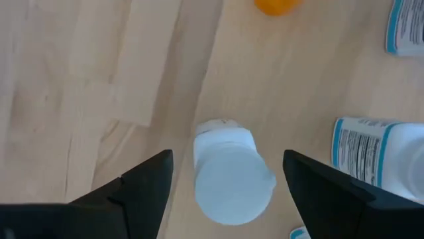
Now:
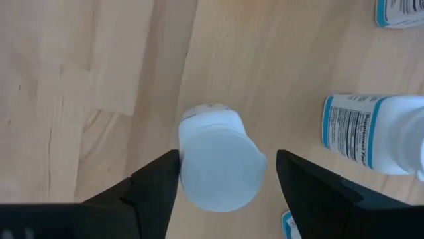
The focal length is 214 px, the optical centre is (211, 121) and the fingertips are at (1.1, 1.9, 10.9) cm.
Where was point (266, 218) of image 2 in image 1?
[275, 233]
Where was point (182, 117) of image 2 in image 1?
[197, 132]
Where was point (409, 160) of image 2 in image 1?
[418, 187]
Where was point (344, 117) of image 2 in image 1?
[354, 140]
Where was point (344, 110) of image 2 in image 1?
[354, 133]
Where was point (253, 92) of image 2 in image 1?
[266, 112]
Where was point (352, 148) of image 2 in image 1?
[361, 171]
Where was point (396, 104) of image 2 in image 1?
[406, 131]
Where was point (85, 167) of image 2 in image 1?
[101, 174]
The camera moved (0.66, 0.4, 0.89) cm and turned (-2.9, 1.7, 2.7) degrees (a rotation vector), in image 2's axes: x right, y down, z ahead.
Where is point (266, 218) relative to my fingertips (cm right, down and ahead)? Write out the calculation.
Match in image 1: (275, 233)
Lens distortion: small
Without the rotation = (275, 233) rotated by (2.9, -1.7, -2.7) degrees = (271, 216)
Shift in x = 271 - 266 = 5 px, too small to triangulate
Estimated depth ≈ 19.5 cm
Right of the camera = (x - centre x) × depth / focal length = (266 - 211) × 19.5 / 214 = 5.0 cm
Down from the camera = (y - centre y) × depth / focal length = (218 - 121) × 19.5 / 214 = 8.8 cm
Offset = (right, down, depth) - fingertips = (5.0, 8.8, 19.5) - (1.1, 1.9, 10.9) = (3.9, 6.9, 8.6) cm
Between the fingers? no
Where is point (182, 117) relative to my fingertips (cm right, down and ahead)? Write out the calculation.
Match in image 1: (197, 132)
Lens distortion: small
Without the rotation = (197, 132) rotated by (2.9, -1.7, -2.7) degrees = (191, 122)
Shift in x = 191 - 182 = 9 px, too small to triangulate
Estimated depth ≈ 16.5 cm
Right of the camera = (x - centre x) × depth / focal length = (182 - 211) × 16.5 / 214 = -2.2 cm
Down from the camera = (y - centre y) × depth / focal length = (117 - 121) × 16.5 / 214 = -0.3 cm
Offset = (right, down, depth) - fingertips = (-2.2, -0.3, 16.5) - (1.1, 1.9, 10.9) = (-3.3, -2.2, 5.6) cm
Between the fingers? no
